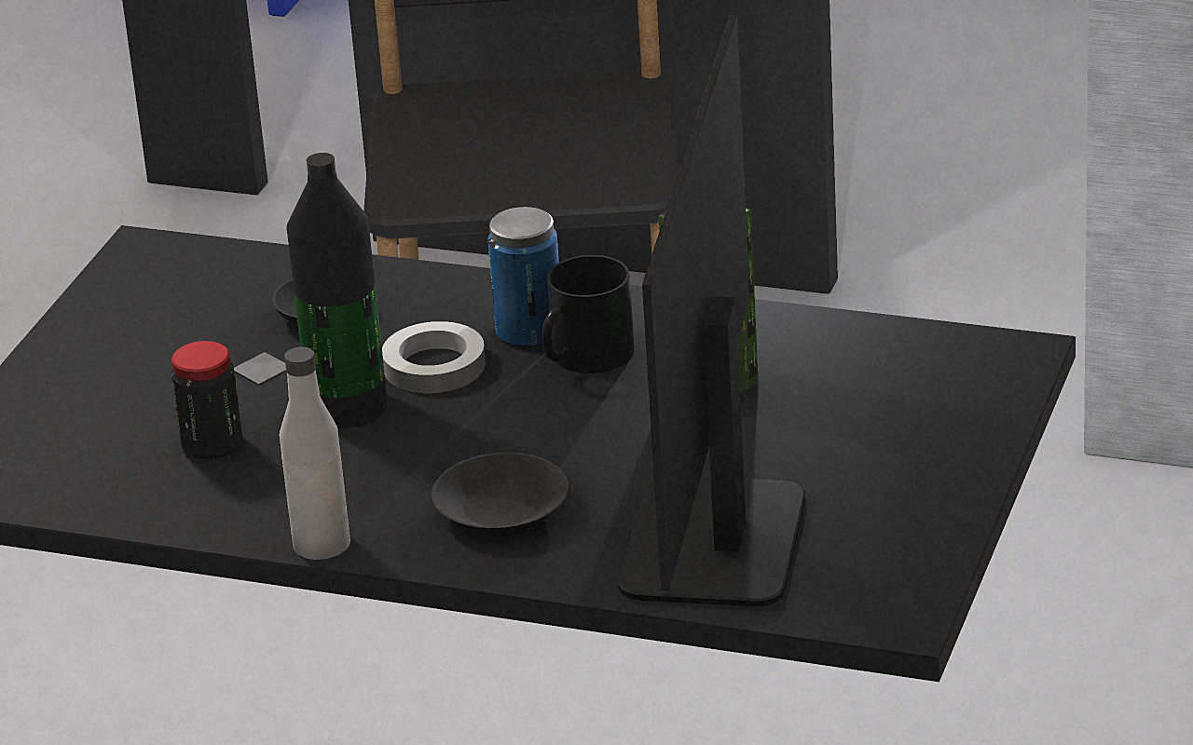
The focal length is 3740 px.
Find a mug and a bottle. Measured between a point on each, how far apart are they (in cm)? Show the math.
Mug: pixel (589, 315), depth ≈ 411.4 cm
Bottle: pixel (337, 296), depth ≈ 399.9 cm
Gap in the image plane ≈ 27.0 cm
Depth gap = 411.4 − 399.9 = 11.5 cm
Distance = √(gap in the image plane² + depth gap²) = √(27.0² + 11.5²) = 29.3 cm
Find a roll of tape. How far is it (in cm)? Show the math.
Pixel: (433, 373)
Opposite edges: (383, 362), (484, 352)
Apparent size = √((484 − 383)² + (362 − 352)²) = 101 px
Physical size ≈ 11.3 cm
Depth = focal length × physical size ÷ apparent size = 3740 × 11.3 ÷ 101 = 418.4 cm
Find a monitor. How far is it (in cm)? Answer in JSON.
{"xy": [705, 386], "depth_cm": 372.6}
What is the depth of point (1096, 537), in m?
5.20
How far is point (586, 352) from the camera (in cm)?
414.0
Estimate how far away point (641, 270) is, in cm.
589.8
